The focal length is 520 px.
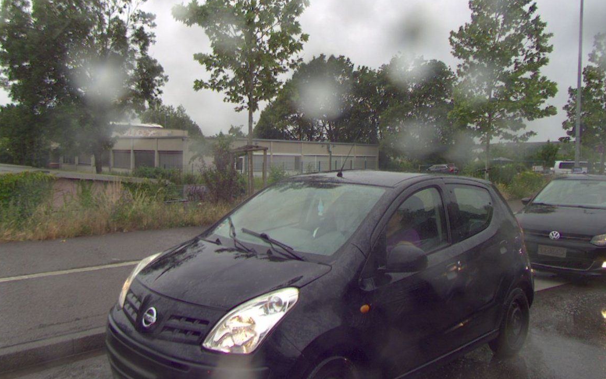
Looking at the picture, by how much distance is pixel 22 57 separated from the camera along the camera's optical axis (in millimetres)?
27516

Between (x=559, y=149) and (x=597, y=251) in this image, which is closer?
(x=597, y=251)

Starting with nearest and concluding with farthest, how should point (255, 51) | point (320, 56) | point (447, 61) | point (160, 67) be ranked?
point (255, 51) < point (160, 67) < point (447, 61) < point (320, 56)

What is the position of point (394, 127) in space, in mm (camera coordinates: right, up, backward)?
(10815, 7391, -64563)

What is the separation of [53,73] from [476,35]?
24.0 metres

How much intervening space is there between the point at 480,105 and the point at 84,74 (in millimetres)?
24386

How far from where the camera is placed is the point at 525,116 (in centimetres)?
1963

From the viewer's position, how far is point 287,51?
42.4 feet

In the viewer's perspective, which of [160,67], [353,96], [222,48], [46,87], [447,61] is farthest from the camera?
[353,96]

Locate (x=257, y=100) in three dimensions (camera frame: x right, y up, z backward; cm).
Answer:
(-112, 208, -1241)

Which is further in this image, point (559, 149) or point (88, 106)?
point (559, 149)

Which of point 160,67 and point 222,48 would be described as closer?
point 222,48

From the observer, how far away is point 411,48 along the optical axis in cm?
6937

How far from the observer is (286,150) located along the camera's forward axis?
55364 mm

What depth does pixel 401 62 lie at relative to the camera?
6812cm

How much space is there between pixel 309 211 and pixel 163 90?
115 ft

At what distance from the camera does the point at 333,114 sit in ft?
238

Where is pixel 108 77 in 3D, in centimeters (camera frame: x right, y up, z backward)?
(-1318, 727, -3339)

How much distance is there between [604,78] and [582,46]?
6362 millimetres

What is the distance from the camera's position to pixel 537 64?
20.6 m

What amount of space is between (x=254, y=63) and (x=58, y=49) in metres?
22.0

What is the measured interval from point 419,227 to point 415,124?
70.8m

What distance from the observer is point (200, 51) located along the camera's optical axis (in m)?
13.0
